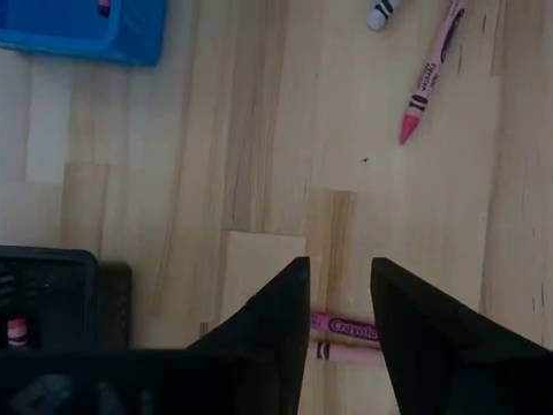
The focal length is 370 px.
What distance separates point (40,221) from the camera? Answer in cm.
22.2

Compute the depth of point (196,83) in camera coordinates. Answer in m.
0.206

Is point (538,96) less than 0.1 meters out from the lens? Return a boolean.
False

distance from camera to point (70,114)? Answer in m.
0.219

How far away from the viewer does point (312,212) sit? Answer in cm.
19.6

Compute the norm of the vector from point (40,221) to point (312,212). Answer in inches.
6.0

